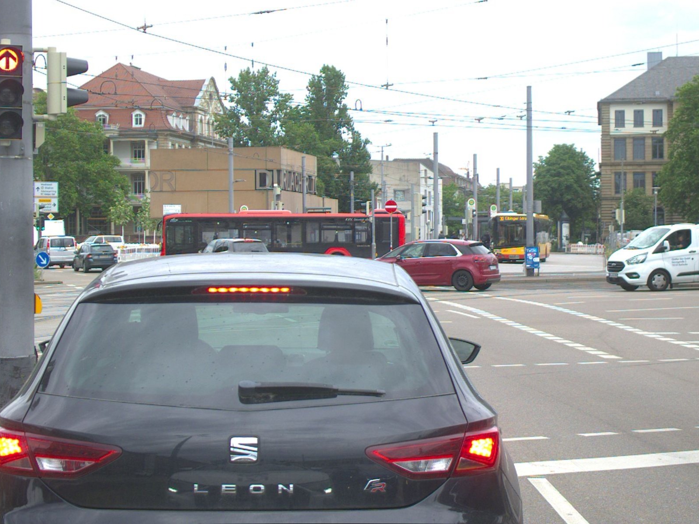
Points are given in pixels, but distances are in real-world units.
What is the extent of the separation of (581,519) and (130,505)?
460 cm

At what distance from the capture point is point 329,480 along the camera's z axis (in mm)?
4169

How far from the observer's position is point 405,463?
13.9ft

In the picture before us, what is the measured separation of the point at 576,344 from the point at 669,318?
6.95 meters

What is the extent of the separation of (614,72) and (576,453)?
26246 mm

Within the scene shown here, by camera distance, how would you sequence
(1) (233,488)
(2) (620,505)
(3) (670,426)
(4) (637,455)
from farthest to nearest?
(3) (670,426) > (4) (637,455) > (2) (620,505) > (1) (233,488)

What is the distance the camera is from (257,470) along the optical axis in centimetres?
417

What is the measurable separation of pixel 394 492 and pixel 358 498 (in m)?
0.11

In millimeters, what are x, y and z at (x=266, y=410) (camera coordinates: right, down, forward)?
(-240, 426, 4311)

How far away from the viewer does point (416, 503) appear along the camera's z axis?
13.9ft

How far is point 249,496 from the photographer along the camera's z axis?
423cm

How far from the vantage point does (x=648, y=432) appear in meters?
12.3

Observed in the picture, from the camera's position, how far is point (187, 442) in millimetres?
4138

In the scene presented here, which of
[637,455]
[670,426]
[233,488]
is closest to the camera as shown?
[233,488]

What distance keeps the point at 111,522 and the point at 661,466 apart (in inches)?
274

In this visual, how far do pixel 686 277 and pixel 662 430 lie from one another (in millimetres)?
32297

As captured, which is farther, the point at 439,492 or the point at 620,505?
the point at 620,505

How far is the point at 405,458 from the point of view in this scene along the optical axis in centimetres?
423

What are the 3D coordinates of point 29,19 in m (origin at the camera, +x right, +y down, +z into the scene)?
(-2.76, -2.08, 12.85)

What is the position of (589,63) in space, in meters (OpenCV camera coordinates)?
(5.45, -4.49, 34.08)

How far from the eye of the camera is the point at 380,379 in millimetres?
4369

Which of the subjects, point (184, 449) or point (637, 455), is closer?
point (184, 449)

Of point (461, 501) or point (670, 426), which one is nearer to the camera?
point (461, 501)
